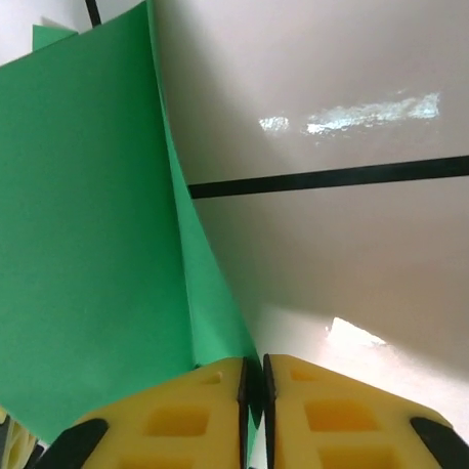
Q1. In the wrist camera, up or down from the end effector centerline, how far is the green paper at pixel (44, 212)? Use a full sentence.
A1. On the wrist cam picture, the green paper at pixel (44, 212) is away from where the fingers aim, vertically, by 1.5 inches up.

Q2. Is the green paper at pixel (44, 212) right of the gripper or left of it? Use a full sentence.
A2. To center on the green paper at pixel (44, 212), the arm must translate left.

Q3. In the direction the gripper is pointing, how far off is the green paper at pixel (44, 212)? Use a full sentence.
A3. Looking down the gripper's axis, the fingertips are behind the green paper at pixel (44, 212) by 0.3 inches.

